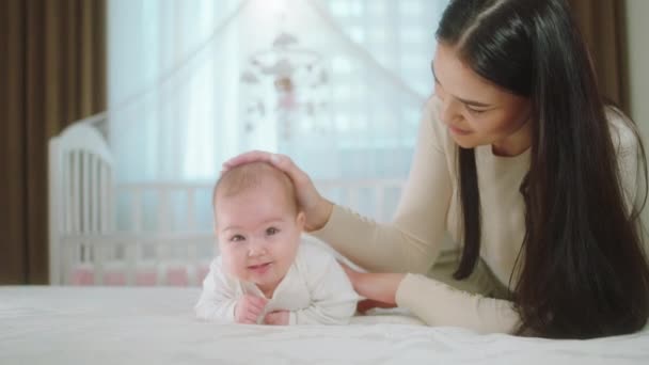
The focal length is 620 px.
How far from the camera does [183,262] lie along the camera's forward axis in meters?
2.14

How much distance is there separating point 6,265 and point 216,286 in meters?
2.07

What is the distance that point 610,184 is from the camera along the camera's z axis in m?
0.82

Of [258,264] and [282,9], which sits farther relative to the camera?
[282,9]

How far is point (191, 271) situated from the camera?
2.05 m

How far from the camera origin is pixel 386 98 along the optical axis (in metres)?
2.41

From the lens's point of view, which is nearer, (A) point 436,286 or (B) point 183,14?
(A) point 436,286

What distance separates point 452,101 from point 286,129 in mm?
1621

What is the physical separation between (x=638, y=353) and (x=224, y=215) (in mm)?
572

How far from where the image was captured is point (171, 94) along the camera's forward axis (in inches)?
97.7

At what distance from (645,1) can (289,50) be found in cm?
141

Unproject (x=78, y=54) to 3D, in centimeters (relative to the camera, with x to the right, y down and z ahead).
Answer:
(-107, -56, 269)

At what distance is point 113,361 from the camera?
605mm

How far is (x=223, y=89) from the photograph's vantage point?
8.37ft

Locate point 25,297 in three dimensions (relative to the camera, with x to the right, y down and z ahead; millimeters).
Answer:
(-572, 219, 1178)

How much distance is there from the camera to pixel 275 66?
248 cm

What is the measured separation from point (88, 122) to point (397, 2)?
4.34 feet

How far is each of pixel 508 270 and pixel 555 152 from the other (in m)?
0.32

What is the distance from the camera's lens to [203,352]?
638 mm

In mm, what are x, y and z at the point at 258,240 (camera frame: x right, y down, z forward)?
(-98, 87, 922)

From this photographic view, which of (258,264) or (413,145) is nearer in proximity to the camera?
(258,264)
